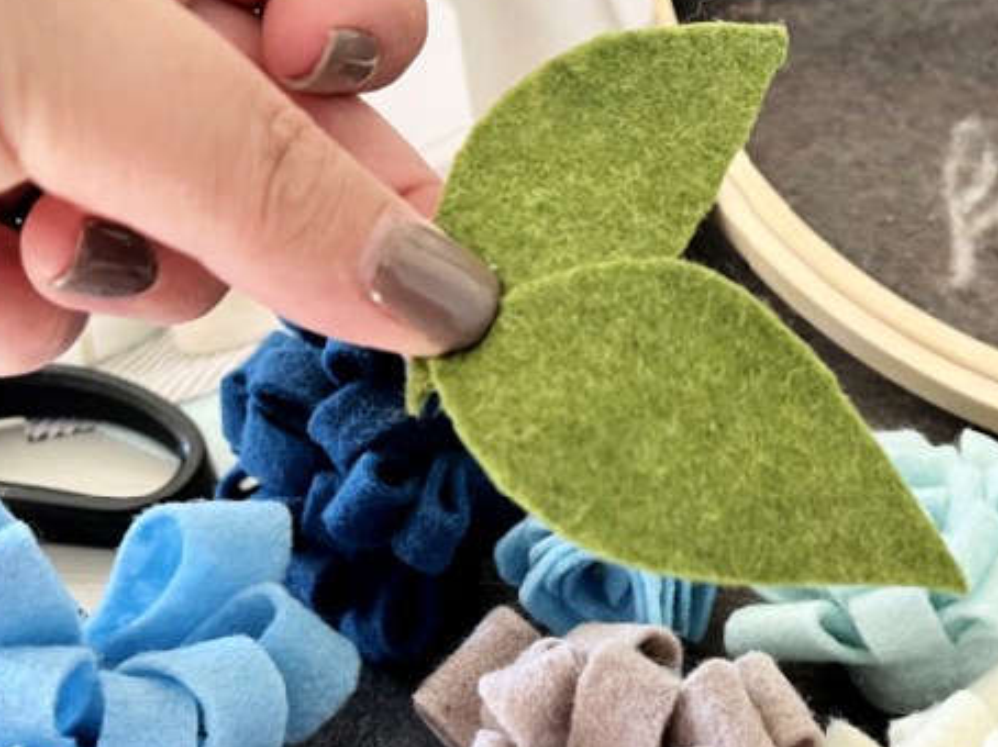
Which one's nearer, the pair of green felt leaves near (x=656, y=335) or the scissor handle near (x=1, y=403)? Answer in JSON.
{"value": "pair of green felt leaves"}
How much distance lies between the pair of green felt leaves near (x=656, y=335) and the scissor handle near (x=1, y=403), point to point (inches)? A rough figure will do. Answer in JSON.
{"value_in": 9}
